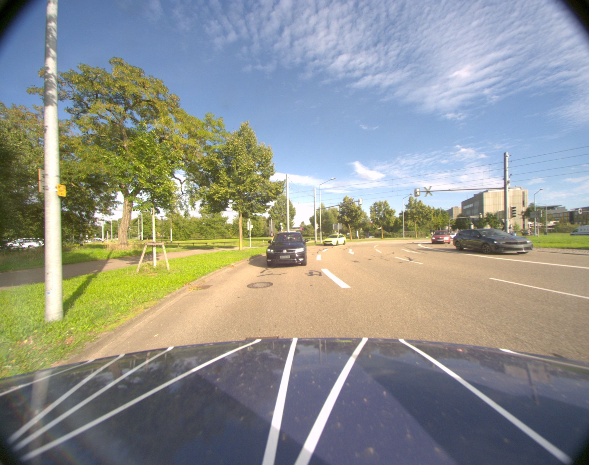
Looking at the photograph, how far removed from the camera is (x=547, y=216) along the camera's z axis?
6405 centimetres

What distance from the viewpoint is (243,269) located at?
998 centimetres

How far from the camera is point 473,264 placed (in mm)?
9160

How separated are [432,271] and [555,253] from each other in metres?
9.33

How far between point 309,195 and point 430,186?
14832 mm

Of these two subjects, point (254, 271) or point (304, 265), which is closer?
point (254, 271)

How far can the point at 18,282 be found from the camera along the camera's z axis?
24.5 feet

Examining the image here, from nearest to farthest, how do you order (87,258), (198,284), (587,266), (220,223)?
(198,284) → (587,266) → (87,258) → (220,223)

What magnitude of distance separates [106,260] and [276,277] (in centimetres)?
1220

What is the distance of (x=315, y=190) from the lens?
104 feet

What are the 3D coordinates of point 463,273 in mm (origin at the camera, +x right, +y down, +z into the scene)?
(6067, 1405, 7477)

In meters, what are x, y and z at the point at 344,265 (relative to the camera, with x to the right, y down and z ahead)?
(2.45, 1.52, 10.41)

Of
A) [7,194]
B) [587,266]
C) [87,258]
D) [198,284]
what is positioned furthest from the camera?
[87,258]

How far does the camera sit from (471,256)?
11.8 metres

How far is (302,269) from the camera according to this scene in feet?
31.1

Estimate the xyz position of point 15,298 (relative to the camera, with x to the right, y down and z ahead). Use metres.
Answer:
(-7.41, 1.67, 5.46)

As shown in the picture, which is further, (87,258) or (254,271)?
(87,258)

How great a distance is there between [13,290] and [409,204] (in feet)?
192

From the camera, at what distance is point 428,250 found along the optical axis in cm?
1611

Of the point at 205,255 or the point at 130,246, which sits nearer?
the point at 205,255

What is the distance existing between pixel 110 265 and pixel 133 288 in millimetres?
7368

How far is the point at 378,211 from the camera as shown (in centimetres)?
4889

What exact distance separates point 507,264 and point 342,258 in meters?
7.56
